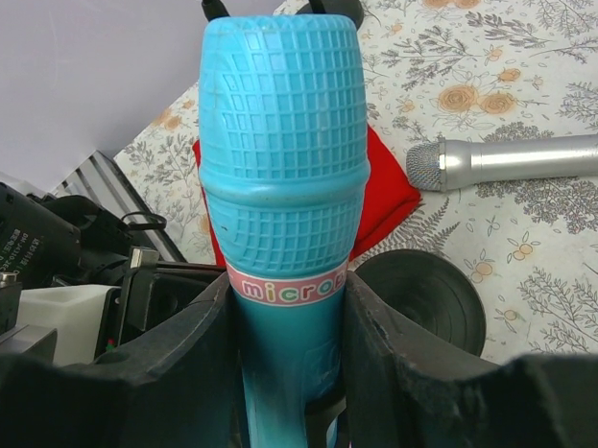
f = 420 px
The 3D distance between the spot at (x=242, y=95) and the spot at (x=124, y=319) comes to 113 millimetres.
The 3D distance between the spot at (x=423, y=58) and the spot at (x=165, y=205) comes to 368 millimetres.
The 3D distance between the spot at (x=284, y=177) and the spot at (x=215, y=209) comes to 21 millimetres.
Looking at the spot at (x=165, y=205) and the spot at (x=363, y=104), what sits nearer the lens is the spot at (x=363, y=104).
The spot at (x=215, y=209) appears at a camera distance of 101 millimetres.
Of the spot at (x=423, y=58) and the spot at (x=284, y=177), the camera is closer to the spot at (x=284, y=177).
